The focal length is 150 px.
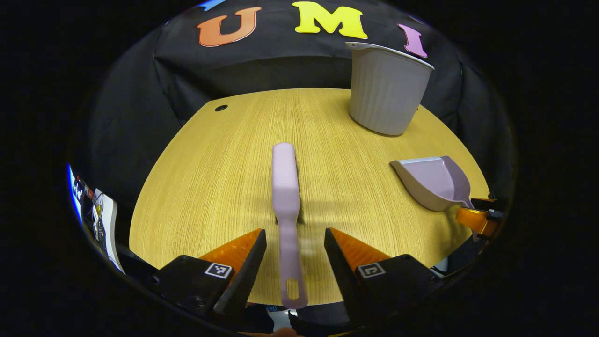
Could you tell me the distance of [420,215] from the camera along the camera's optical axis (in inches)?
7.57

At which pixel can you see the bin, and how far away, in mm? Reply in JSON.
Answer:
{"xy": [388, 86], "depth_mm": 232}

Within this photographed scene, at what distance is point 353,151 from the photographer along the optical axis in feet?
0.977

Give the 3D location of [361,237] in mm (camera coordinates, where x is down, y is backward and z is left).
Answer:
(113, -185, -93)

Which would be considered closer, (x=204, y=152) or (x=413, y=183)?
(x=413, y=183)

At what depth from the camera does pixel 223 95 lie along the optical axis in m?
0.591

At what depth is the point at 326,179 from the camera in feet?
0.837

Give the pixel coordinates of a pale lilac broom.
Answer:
[285,187]

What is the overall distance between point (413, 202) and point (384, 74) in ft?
0.994

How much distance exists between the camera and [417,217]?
0.191 m

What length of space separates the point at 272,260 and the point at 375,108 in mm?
406

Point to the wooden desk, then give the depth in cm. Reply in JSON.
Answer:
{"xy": [210, 187], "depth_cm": 24.9}

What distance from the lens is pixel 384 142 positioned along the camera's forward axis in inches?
12.47

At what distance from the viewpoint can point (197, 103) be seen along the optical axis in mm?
581

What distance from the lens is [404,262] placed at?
0.061 m

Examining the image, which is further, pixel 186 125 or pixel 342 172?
pixel 186 125

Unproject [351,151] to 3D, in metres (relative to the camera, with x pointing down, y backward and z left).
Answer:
(-0.045, -0.299, -0.111)

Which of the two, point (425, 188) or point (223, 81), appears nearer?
point (425, 188)

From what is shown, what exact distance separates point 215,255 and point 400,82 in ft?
1.392

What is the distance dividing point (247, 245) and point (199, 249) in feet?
0.505

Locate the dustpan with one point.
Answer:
(433, 180)
